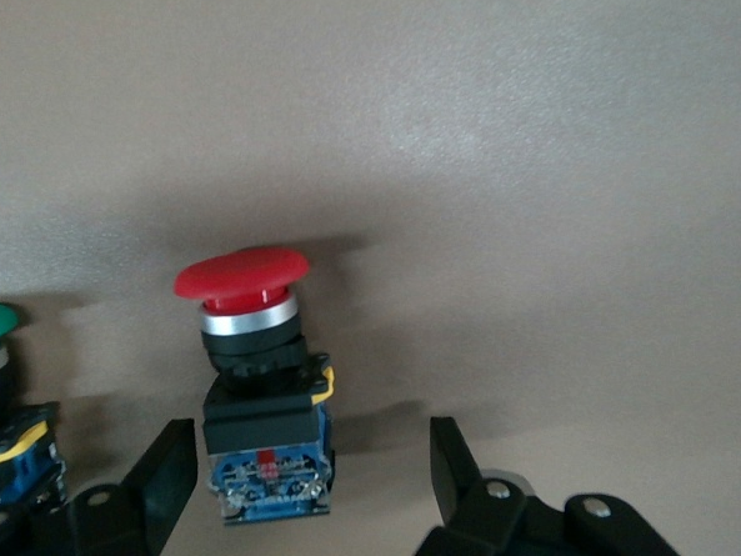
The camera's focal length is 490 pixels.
Q1. Report fingertip-to-red button located at x=243, y=281 range. Give it in cm. Answer in a sentence.
A1. The distance from the fingertips to the red button located at x=243, y=281 is 6.3 cm.

